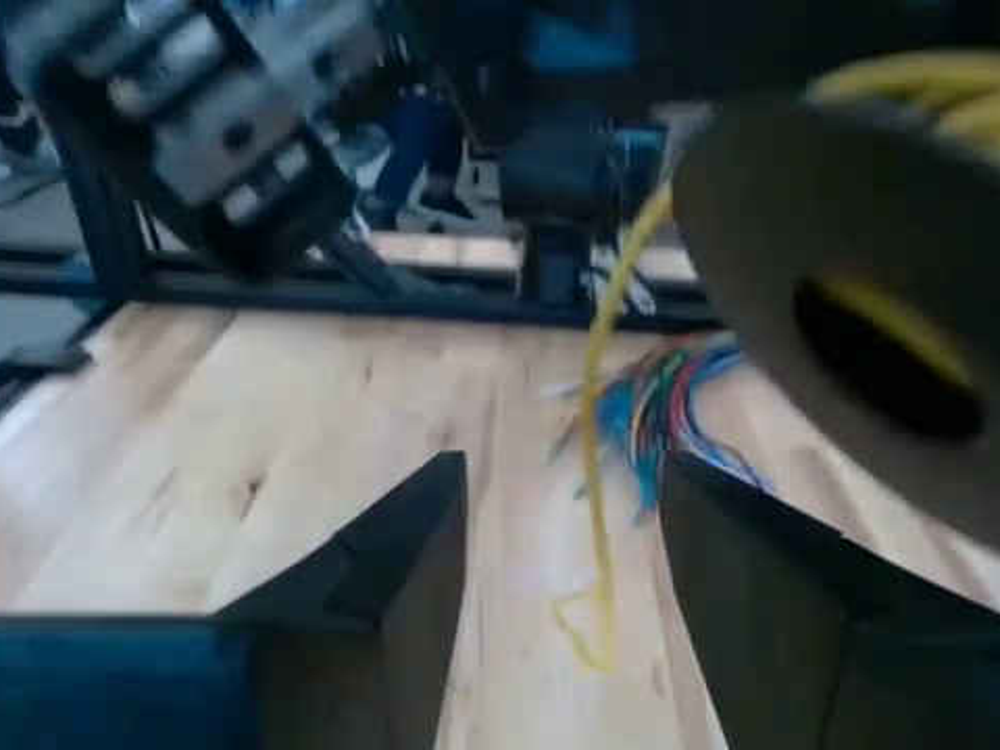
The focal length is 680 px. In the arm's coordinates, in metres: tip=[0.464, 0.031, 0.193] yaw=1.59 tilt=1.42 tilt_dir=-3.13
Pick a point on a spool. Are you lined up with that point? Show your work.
Spool: pixel (832, 198)
Going straight down, the gripper lands: below the image
Gap right in the image: about 0.015 m
Gap up in the image: about -0.029 m, ignoring height (the point only appears above the landing spot because of the viewpoint)
Image right, in the arm's axes = (cos(yaw), sin(yaw)) = (cos(1.59), sin(1.59)) = (-0.019, 1.000)
Image up, in the arm's axes = (-sin(yaw), cos(yaw)) = (-1.000, -0.019)
Move = gap right * image right + gap up * image up = 0.015 * (-0.019, 1.000) + (-0.029) * (-1.000, -0.019) = (0.029, 0.016) m
Target = tip + move = (0.464, 0.031) + (0.029, 0.016) = (0.493, 0.047) m
Distance to move = sqrt(0.029^2 + 0.016^2) = 0.033 m
Lined up (within 0.02 m)? 0.033 >= 0.02, so no
